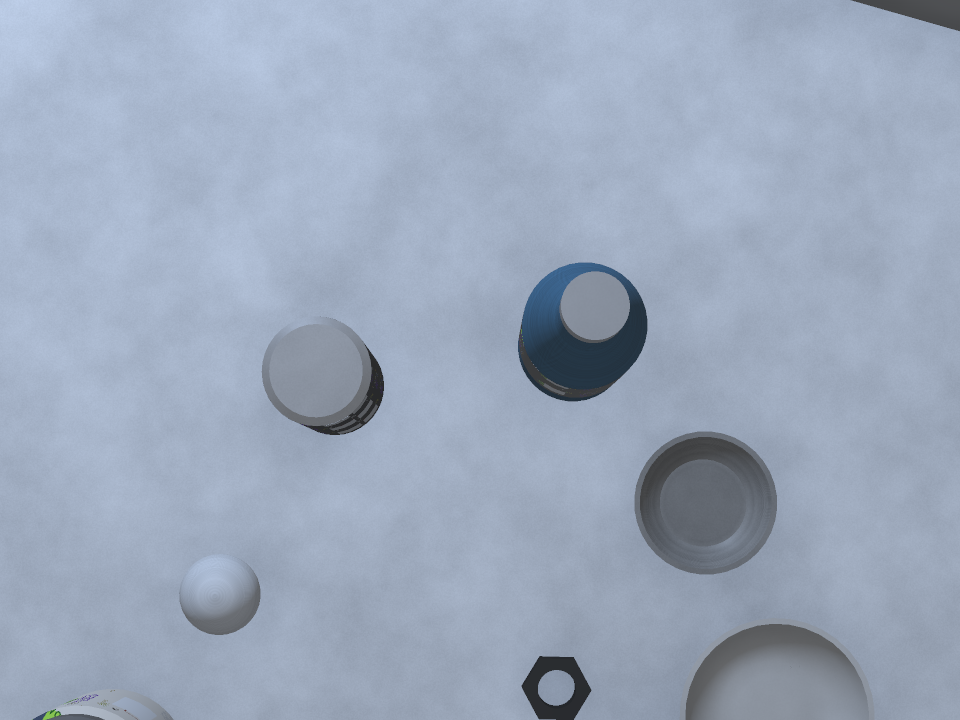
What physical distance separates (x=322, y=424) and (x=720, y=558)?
0.247m

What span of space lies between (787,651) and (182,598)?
32.4 centimetres

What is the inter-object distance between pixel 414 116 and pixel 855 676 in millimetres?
384

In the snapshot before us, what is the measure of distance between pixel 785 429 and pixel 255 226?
0.310 m

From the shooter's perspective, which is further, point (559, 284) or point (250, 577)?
point (250, 577)

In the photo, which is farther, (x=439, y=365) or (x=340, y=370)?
(x=439, y=365)

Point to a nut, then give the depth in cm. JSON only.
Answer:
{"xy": [565, 708], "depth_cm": 110.5}

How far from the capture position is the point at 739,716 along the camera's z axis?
43.98 inches

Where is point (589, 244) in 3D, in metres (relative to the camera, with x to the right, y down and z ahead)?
(0.060, -0.063, 1.139)

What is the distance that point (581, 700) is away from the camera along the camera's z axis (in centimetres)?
110.5

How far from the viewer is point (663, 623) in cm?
112.5

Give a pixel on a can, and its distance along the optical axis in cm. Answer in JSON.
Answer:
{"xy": [322, 376], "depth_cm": 100.0}

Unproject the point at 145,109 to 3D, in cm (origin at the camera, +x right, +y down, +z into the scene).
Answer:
(-18.4, -13.8, 114.5)

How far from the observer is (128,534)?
1129 millimetres

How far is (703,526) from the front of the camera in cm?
112.4

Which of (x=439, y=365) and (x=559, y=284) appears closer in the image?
(x=559, y=284)

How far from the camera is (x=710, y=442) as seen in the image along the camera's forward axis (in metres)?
1.119

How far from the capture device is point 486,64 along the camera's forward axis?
45.14 inches

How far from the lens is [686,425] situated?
1.132m
